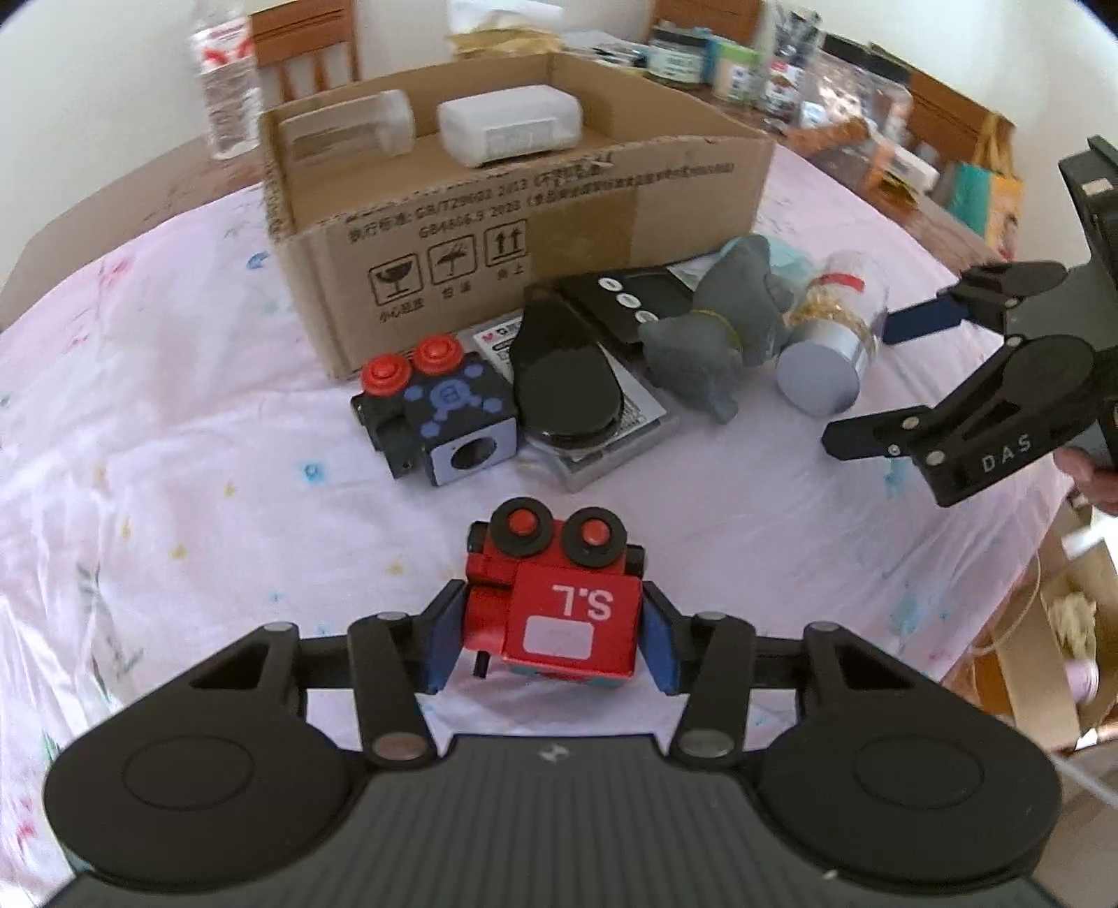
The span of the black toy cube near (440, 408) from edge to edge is 52 mm.
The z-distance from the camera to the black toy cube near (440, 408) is 174 mm.
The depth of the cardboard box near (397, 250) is 176 mm.
